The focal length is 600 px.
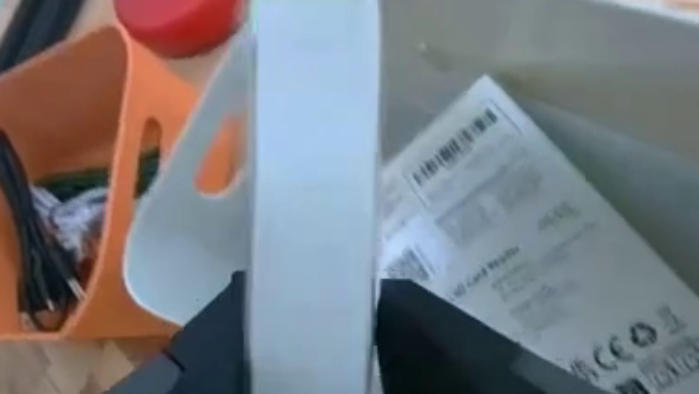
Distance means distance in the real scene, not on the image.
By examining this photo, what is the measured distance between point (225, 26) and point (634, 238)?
23.5 cm

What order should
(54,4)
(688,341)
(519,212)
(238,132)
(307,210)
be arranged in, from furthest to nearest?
(54,4) > (238,132) > (519,212) > (688,341) > (307,210)

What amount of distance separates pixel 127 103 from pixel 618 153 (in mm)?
178

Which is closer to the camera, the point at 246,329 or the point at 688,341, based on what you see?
the point at 246,329

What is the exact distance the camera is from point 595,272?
181 millimetres

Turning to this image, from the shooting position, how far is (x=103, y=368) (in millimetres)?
316

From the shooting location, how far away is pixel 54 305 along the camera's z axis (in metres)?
0.324

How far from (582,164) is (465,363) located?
15.0cm

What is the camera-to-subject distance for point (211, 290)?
0.213m

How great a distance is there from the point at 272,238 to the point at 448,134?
0.150m

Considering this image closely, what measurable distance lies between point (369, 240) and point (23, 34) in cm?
50.1

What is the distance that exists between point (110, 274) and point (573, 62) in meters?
0.170

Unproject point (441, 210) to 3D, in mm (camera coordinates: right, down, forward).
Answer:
(30, 5, 209)

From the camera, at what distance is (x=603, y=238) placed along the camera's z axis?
18.3 centimetres

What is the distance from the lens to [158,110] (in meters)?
0.251

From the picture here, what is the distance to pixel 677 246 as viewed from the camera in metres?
0.186

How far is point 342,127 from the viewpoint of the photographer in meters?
0.073

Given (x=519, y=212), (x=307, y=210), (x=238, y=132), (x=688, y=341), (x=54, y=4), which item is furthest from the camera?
(x=54, y=4)

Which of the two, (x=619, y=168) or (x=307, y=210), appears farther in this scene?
(x=619, y=168)

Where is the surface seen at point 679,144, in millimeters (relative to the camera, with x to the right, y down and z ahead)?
(95, -15, 189)

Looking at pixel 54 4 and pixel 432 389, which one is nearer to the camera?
pixel 432 389

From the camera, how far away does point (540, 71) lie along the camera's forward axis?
192mm

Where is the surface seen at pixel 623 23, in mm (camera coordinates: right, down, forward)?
(59, -38, 139)
